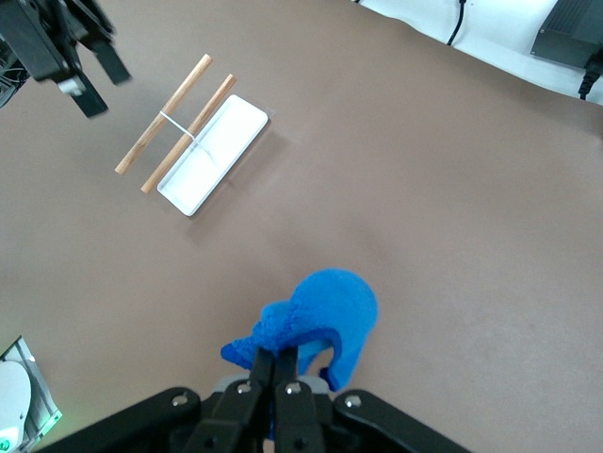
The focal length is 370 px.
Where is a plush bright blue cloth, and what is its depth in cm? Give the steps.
Position in the image: (330, 311)
Endpoints: (266, 306), (360, 349)
Apparent size = sqrt((360 - 266)**2 + (349 - 306)**2) = 103 px
Physical size ~ 4.7 cm
Distance = focal length * physical size / apparent size = 370 * 4.7 / 103 = 16.9 cm
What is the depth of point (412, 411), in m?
0.476
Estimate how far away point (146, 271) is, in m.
0.670
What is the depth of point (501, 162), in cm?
53.5
